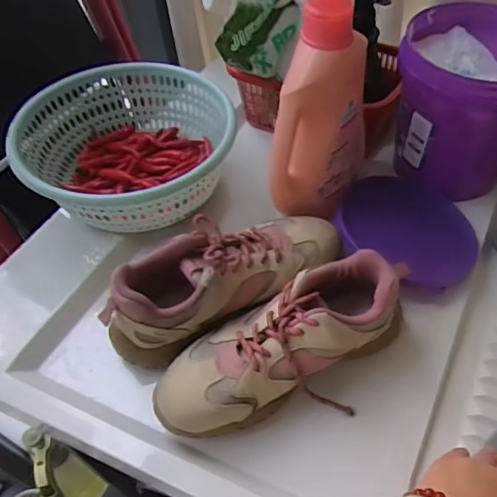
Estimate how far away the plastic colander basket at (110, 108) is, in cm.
55.1
